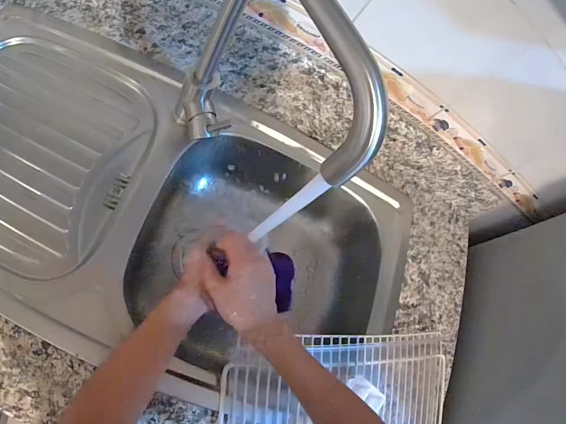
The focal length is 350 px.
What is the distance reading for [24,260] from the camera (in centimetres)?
34.3

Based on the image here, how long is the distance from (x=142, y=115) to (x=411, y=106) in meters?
0.42

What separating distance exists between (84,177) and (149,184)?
9.4cm

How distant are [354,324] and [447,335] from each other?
18.9 cm

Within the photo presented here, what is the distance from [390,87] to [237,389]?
48.2cm

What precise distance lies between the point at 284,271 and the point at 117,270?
0.821ft

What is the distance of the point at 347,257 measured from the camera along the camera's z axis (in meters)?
0.62

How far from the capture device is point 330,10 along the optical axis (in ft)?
0.68

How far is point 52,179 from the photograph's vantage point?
0.40 meters

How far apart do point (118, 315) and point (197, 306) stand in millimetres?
97

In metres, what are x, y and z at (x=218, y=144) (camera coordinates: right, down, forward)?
(-0.097, -0.102, 0.518)

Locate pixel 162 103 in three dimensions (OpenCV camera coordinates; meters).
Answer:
(-0.180, -0.164, 0.490)

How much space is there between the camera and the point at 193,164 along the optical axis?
500 mm

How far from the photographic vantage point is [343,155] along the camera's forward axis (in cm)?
23.7

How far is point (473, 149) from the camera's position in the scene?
1.824 ft

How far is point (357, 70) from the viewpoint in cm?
20.6

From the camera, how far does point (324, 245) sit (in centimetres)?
63.5

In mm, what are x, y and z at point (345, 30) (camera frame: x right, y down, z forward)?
(43, -119, 206)
